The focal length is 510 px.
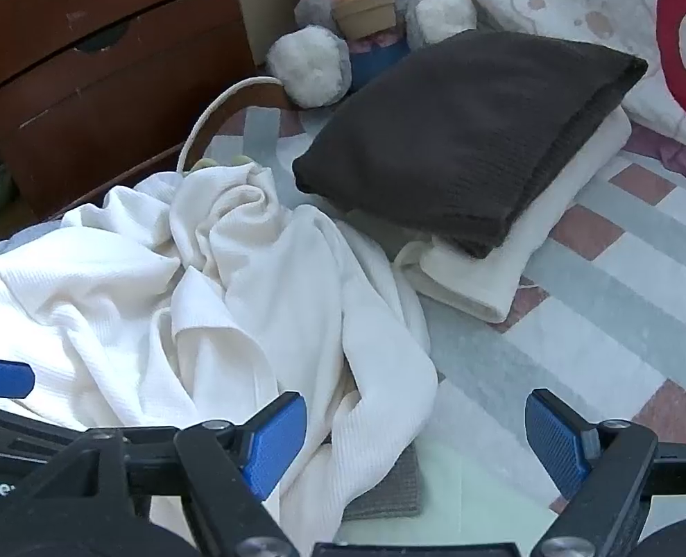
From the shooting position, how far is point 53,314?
0.366 m

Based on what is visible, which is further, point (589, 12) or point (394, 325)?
point (589, 12)

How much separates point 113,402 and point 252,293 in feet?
0.473

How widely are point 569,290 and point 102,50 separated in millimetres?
645

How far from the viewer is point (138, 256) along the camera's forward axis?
437mm

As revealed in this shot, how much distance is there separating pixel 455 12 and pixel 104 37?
1.668 feet

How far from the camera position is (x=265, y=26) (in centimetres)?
83.6

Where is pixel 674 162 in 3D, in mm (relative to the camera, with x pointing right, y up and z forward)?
(428, 154, 552)

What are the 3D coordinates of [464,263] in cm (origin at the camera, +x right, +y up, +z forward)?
(10.8, 1.4, 44.7)

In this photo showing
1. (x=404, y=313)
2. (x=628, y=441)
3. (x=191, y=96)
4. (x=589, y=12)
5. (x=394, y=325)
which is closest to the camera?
(x=628, y=441)

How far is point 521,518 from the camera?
0.305 metres

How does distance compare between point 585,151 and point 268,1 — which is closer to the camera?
point 585,151

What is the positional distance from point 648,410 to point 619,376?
0.134 ft

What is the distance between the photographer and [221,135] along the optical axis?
25.89 inches

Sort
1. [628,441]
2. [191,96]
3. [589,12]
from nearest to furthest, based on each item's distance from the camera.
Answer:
1. [628,441]
2. [589,12]
3. [191,96]

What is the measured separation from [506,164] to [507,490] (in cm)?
28.0

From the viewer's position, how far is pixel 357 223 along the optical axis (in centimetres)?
56.0

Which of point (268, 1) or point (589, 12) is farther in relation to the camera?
point (268, 1)

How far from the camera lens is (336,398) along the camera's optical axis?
14.39 inches

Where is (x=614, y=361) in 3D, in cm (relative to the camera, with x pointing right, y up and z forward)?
(23.1, -7.2, 38.8)

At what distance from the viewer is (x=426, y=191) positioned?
1.451 feet

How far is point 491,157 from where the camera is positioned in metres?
0.444

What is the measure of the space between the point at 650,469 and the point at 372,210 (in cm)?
42.8
